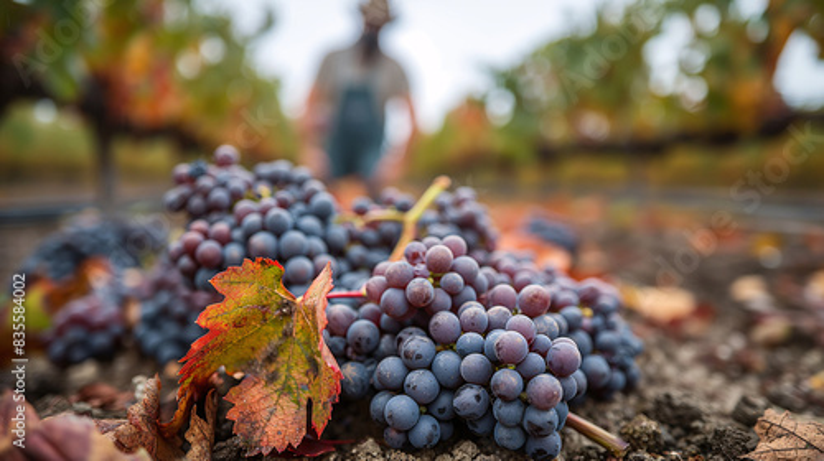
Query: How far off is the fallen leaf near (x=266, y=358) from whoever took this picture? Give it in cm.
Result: 23.5
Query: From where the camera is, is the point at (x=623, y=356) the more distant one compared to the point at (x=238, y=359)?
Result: Yep.
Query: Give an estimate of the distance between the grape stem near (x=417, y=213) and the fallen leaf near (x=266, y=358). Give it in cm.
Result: 12.5
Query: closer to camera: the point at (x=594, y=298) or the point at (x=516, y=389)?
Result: point at (x=516, y=389)
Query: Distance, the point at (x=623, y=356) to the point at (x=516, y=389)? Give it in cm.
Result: 10.4
